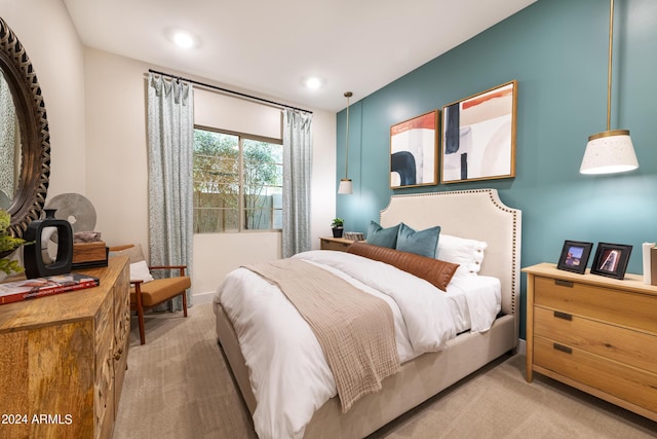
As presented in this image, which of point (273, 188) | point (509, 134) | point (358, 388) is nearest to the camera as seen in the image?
point (358, 388)

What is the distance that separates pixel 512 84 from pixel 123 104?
13.2 feet

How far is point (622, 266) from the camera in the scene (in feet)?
5.17

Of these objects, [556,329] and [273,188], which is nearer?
[556,329]

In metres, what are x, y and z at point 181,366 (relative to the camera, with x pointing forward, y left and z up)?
(2.06, 1.17, -1.17)

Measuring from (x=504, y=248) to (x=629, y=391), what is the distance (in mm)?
1080

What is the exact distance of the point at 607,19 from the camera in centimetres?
181

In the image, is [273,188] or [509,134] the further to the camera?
[273,188]

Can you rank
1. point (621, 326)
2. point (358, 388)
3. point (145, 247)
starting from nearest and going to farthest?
point (358, 388)
point (621, 326)
point (145, 247)

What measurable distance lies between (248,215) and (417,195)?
2420 millimetres

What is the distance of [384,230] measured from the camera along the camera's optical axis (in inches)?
106

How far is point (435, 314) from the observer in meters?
1.59

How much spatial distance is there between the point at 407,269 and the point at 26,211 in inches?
97.9

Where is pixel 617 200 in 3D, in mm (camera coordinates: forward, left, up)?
(1779, -1984, 127)

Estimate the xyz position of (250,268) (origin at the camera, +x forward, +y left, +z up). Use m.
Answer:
(2.23, 0.67, -0.42)

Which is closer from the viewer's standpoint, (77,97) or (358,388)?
(358,388)

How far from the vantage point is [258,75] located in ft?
10.9

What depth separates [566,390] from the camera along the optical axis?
1.80 m

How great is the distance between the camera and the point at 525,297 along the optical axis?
7.34 ft

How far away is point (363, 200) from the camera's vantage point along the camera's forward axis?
406cm

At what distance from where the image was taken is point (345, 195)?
4.45 meters

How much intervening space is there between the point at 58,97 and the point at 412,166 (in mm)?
3428

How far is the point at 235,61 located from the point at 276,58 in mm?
496
